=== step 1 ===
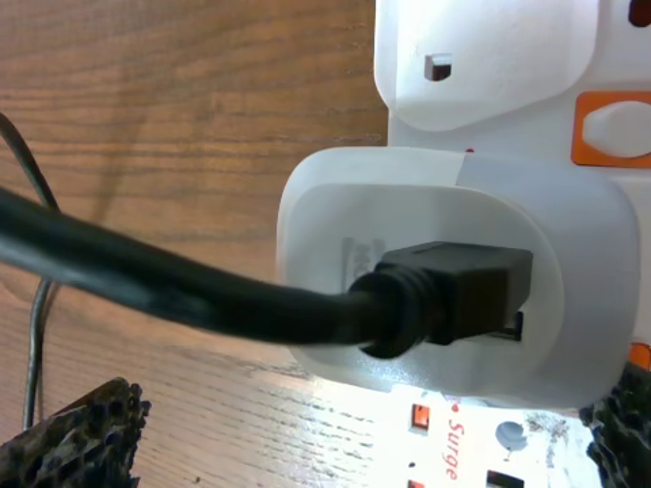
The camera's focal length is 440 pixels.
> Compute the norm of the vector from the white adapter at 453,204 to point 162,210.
144 mm
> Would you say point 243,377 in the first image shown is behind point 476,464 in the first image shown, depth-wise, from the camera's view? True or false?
True
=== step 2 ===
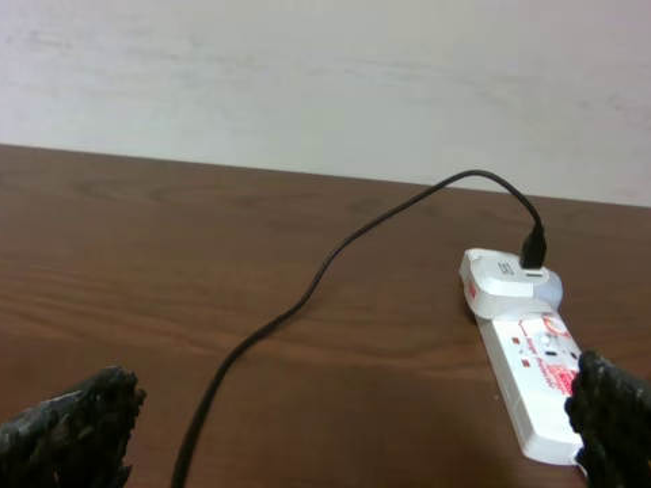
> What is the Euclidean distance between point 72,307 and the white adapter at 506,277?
345 mm
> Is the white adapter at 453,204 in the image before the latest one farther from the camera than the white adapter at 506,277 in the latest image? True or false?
False
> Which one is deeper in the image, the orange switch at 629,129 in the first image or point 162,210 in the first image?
Point 162,210 in the first image
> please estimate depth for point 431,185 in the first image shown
74 mm
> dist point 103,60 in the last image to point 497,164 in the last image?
535 mm
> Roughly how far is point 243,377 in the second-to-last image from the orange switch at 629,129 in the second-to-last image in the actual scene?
150 mm
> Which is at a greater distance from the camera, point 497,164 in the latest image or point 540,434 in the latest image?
Point 497,164 in the latest image
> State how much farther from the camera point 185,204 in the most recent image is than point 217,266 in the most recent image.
104 mm
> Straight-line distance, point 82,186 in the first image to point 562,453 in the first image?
213 mm
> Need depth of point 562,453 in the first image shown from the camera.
100 mm
